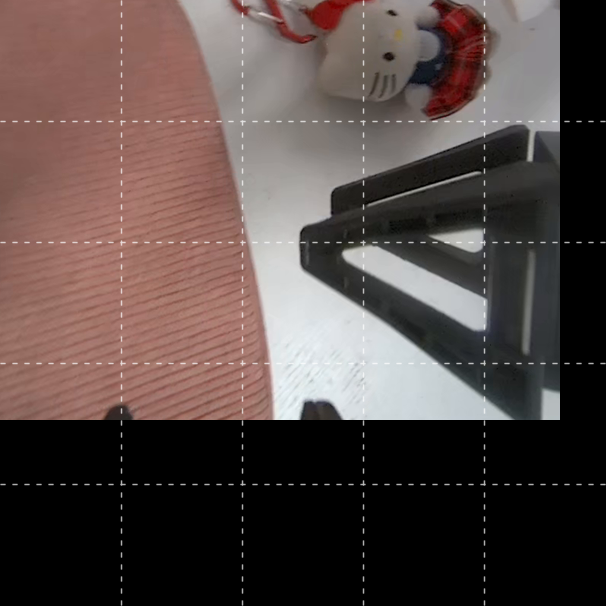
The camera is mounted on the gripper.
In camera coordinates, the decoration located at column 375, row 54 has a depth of 0.263 meters.
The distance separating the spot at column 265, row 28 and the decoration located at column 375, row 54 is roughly 0.061 meters.
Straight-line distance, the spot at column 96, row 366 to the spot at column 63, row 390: 0.014 meters.
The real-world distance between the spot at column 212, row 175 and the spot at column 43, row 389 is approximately 0.103 meters.
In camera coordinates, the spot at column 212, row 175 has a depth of 0.228 meters.
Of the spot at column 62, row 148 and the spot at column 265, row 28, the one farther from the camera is the spot at column 265, row 28.
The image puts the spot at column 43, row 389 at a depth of 0.187 meters.
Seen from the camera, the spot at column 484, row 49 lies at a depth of 0.271 meters.
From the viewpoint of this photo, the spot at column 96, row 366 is 0.198 meters away.
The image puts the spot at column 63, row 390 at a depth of 0.191 meters.
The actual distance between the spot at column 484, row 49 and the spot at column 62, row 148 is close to 0.214 meters.
